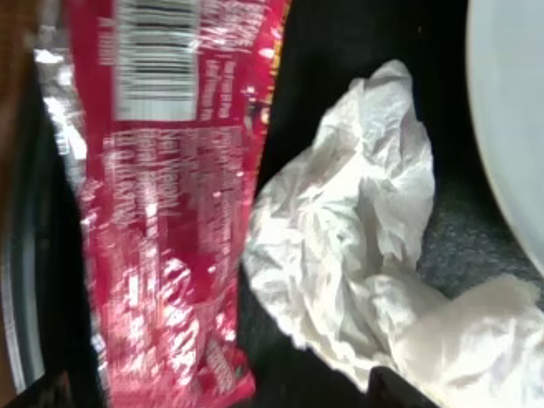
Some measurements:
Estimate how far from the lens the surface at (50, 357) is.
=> 14.6 cm
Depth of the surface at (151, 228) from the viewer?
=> 12.5 cm
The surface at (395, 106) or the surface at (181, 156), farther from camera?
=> the surface at (395, 106)
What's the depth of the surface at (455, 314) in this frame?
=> 12.6 cm
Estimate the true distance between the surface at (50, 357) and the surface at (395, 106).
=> 11.7 cm
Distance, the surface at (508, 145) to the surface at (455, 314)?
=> 4.9 cm
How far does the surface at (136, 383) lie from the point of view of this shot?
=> 13.7 cm
